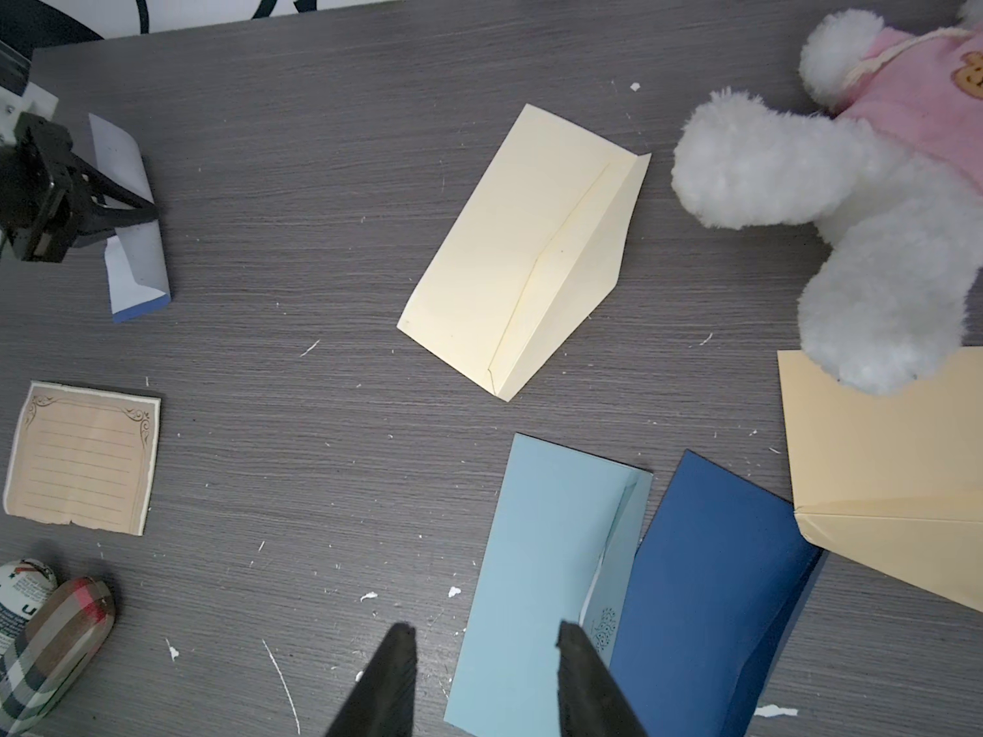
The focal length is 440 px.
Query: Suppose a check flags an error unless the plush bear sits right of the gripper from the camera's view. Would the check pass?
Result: yes
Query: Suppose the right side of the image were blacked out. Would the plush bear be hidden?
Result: yes
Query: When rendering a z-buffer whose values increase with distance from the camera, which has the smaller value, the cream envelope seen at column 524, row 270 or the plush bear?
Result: the plush bear
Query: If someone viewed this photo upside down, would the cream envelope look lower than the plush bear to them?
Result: no
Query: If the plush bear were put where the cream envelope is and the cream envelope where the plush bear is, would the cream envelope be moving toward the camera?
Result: yes
